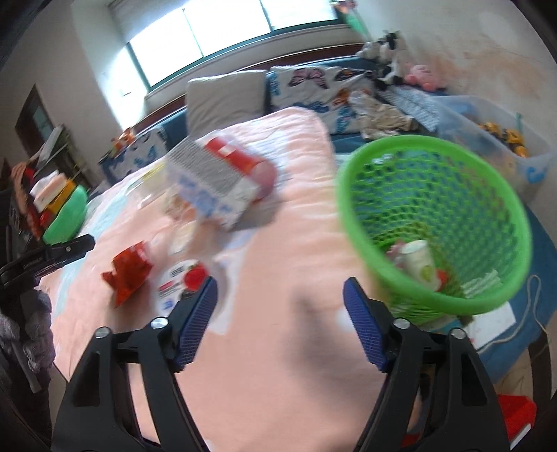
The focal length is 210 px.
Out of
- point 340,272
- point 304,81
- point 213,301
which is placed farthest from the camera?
point 304,81

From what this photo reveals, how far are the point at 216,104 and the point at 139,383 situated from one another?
1269 mm

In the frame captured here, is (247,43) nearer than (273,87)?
No

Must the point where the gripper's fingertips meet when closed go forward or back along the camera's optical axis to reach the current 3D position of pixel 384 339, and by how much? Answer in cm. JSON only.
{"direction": "back", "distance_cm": 6.4}

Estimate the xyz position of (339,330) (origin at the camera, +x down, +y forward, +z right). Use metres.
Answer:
(0.083, 0.150, 0.046)

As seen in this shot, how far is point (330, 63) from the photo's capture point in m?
1.003

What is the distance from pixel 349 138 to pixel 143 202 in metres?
0.876

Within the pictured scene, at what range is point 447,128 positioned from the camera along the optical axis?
20.29 inches

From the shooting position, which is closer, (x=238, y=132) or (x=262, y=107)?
(x=238, y=132)

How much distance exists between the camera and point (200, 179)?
20.8cm

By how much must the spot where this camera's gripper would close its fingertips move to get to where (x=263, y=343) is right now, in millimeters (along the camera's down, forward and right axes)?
(64, 31, -15)

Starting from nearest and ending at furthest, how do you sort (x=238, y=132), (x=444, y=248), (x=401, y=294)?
(x=401, y=294), (x=444, y=248), (x=238, y=132)

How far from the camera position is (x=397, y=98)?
33.62 inches

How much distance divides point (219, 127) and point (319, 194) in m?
1.053

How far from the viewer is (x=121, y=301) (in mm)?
212

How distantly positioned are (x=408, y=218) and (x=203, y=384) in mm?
423

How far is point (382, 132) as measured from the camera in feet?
2.733

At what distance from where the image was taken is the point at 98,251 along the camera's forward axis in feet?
1.219

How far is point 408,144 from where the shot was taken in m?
0.271

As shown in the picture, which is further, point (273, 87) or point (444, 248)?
point (273, 87)

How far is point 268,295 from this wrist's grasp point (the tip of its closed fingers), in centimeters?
6.9

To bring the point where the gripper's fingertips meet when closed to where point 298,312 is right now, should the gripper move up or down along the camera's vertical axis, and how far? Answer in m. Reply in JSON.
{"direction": "down", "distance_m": 0.038}

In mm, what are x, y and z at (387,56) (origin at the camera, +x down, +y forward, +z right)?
(-931, 805, 598)

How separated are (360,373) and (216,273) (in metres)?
0.177

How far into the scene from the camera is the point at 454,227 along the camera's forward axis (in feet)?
0.973

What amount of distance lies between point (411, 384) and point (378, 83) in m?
1.345

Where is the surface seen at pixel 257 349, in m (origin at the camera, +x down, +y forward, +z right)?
(0.105, 0.157, -0.019)
